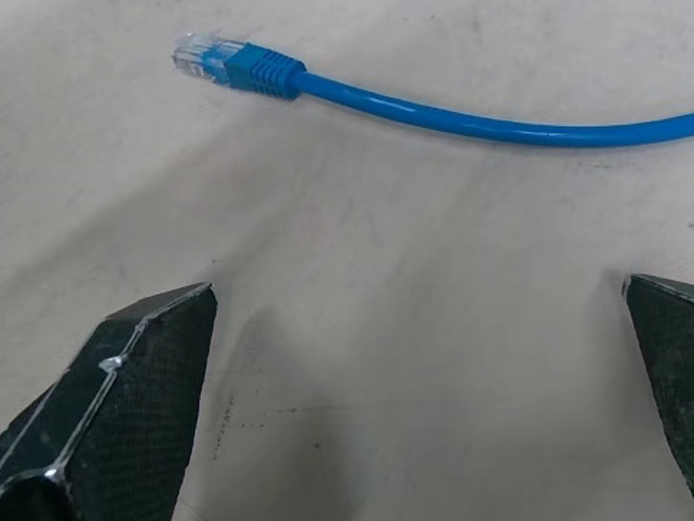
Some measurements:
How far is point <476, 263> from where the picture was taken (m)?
0.110 m
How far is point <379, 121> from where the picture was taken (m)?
0.133 m
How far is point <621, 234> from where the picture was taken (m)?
0.109 m
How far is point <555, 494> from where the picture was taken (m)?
0.087 m
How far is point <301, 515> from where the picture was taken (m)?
0.091 m
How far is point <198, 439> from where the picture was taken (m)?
0.099 m
